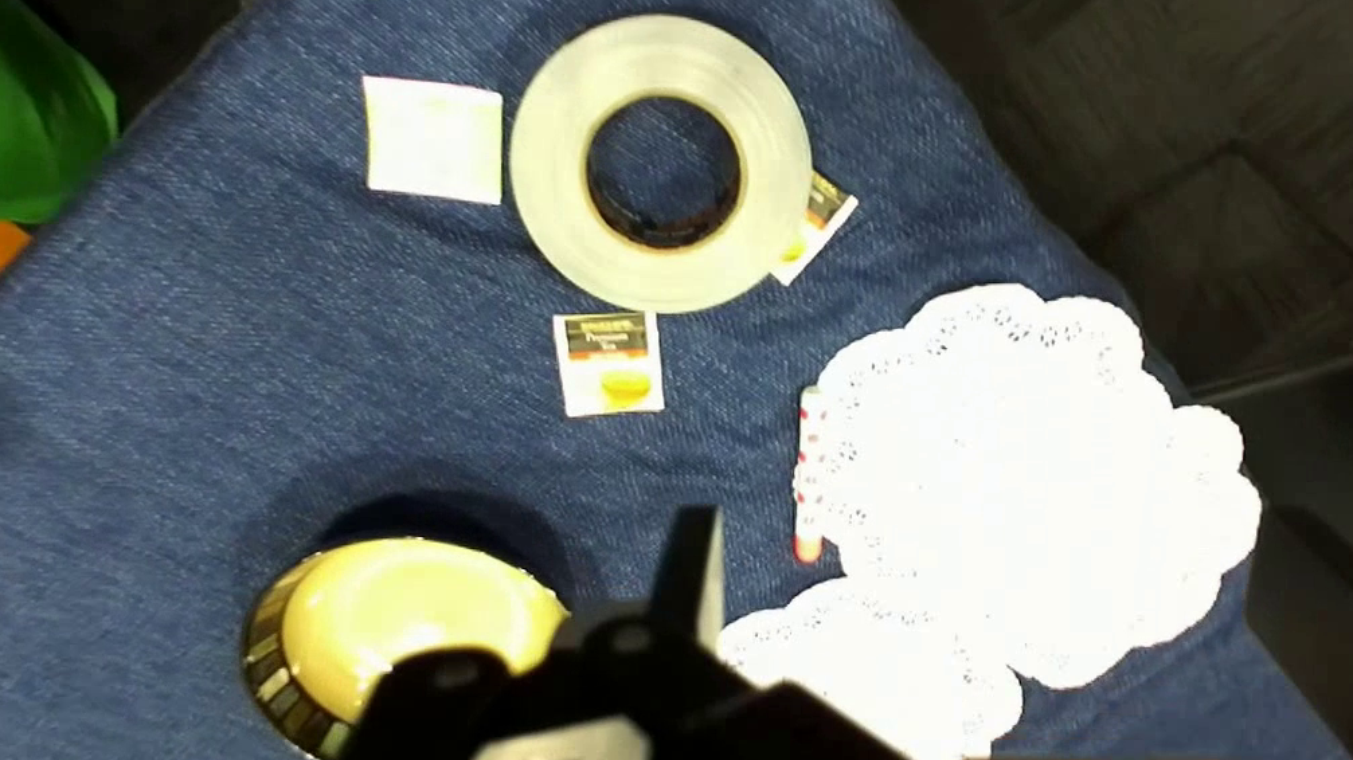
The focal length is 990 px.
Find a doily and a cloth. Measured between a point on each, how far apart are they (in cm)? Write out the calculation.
Doily: pixel (1040, 482), depth ≈ 67.2 cm
Cloth: pixel (265, 348), depth ≈ 53.9 cm
Offset in the image plane ≈ 46.3 cm
Depth offset = 67.2 − 53.9 = 13.3 cm
Total distance = √(offset in the image plane² + depth offset²) = √(46.3² + 13.3²) = 48.2 cm
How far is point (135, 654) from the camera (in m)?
0.63
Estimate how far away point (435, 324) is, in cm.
54.7
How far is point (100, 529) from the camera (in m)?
0.58
